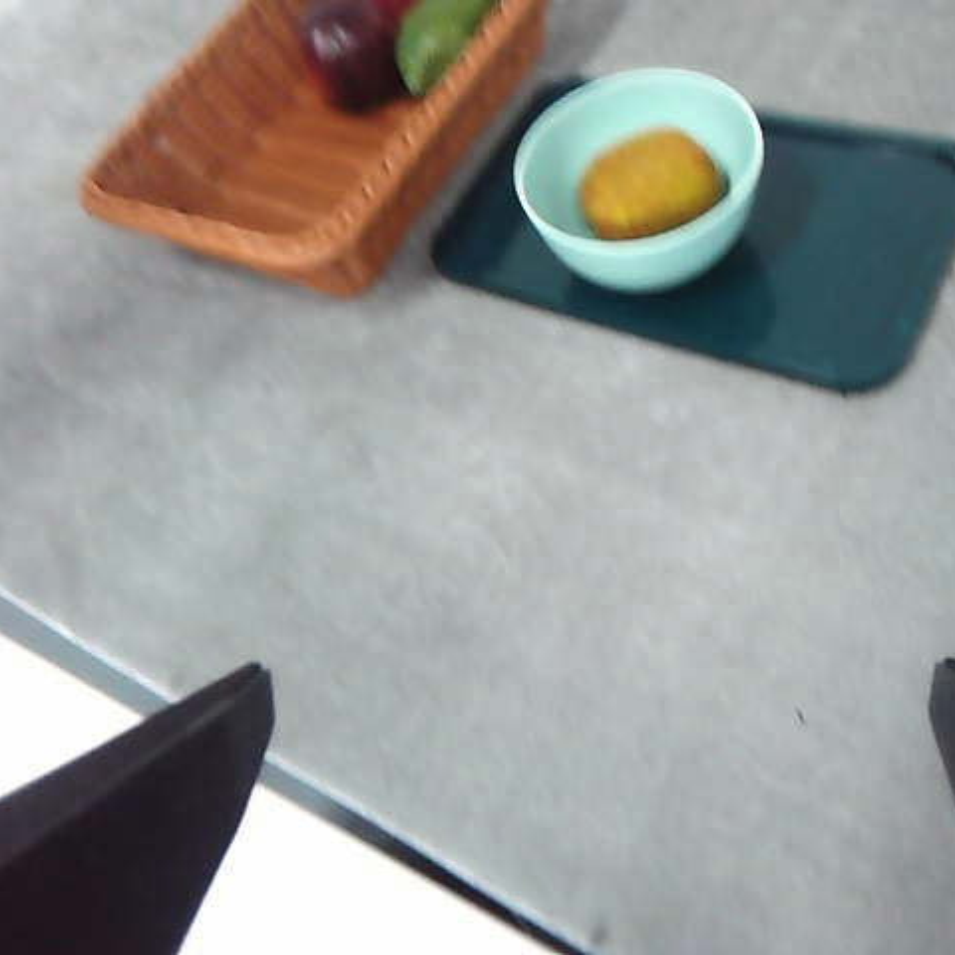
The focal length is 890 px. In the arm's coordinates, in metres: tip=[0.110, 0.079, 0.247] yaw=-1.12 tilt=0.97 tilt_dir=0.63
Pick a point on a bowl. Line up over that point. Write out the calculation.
Bowl: pixel (613, 108)
Where the gripper would land: (766, 920)
Gap right in the picture: about -0.037 m
Gap up in the picture: about 0.377 m
Picture right, in the arm's axes = (cos(yaw), sin(yaw)) = (cos(-1.12), sin(-1.12)) = (0.436, -0.900)
Picture up, in the arm's axes = (-sin(yaw), cos(yaw)) = (0.900, 0.436)
Move = gap right * picture right + gap up * picture up = -0.037 * (0.436, -0.900) + 0.377 * (0.900, 0.436) = (0.323, 0.198) m
New position = tip + move = (0.110, 0.079) + (0.323, 0.198) = (0.433, 0.277) m
Length of the move = sqrt(0.323^2 + 0.198^2) = 0.379 m
Already lined up (within 0.02 m)? 0.379 >= 0.02, so no
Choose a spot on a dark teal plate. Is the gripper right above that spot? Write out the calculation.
Dark teal plate: pixel (826, 289)
Where the gripper would land: (766, 920)
Gap right in the picture: about 0.057 m
Gap up in the picture: about 0.277 m
Picture right, in the arm's axes = (cos(yaw), sin(yaw)) = (cos(-1.12), sin(-1.12)) = (0.436, -0.900)
Picture up, in the arm's axes = (-sin(yaw), cos(yaw)) = (0.900, 0.436)
Move = gap right * picture right + gap up * picture up = 0.057 * (0.436, -0.900) + 0.277 * (0.900, 0.436) = (0.274, 0.069) m
New position = tip + move = (0.110, 0.079) + (0.274, 0.069) = (0.384, 0.148) m
Length of the move = sqrt(0.274^2 + 0.069^2) = 0.283 m
Lined up (within 0.02 m)? 0.283 >= 0.02, so no
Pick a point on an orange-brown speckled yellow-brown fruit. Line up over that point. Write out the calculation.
Orange-brown speckled yellow-brown fruit: pixel (657, 180)
Where the gripper would land: (766, 920)
Gap right in the picture: about -0.017 m
Gap up in the picture: about 0.323 m
Picture right, in the arm's axes = (cos(yaw), sin(yaw)) = (cos(-1.12), sin(-1.12)) = (0.436, -0.900)
Picture up, in the arm's axes = (-sin(yaw), cos(yaw)) = (0.900, 0.436)
Move = gap right * picture right + gap up * picture up = -0.017 * (0.436, -0.900) + 0.323 * (0.900, 0.436) = (0.283, 0.156) m
New position = tip + move = (0.110, 0.079) + (0.283, 0.156) = (0.393, 0.235) m
Length of the move = sqrt(0.283^2 + 0.156^2) = 0.323 m
Already lined up (within 0.02 m)? 0.323 >= 0.02, so no
